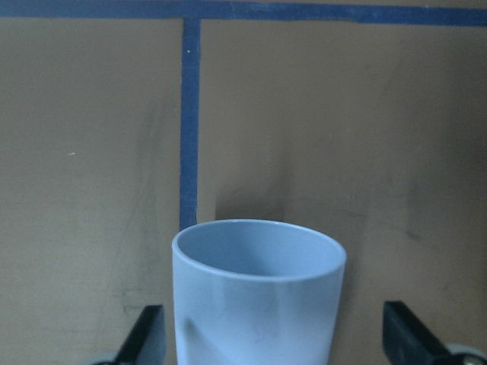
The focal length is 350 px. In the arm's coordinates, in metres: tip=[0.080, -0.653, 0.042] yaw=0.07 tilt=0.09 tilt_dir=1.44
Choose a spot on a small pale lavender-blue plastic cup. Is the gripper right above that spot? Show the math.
Small pale lavender-blue plastic cup: at (257, 283)
Going straight down, the gripper lands at: (271, 310)
Gap right in the image ≈ -0.008 m
Gap up in the image ≈ 0.022 m
Image right, in the arm's axes = (cos(yaw), sin(yaw)) = (cos(0.07), sin(0.07)) = (0.998, 0.070)
Image up, in the arm's axes = (-sin(yaw), cos(yaw)) = (-0.070, 0.998)
Move = gap right * image right + gap up * image up = -0.008 * (0.998, 0.070) + 0.022 * (-0.070, 0.998) = (-0.010, 0.021) m
Target = tip + move = (0.080, -0.653) + (-0.010, 0.021) = (0.070, -0.632) m
Length of the move = sqrt((-0.010)^2 + 0.021^2) = 0.023 m
Lined up (within 0.02 m)? 0.023 >= 0.02, so no
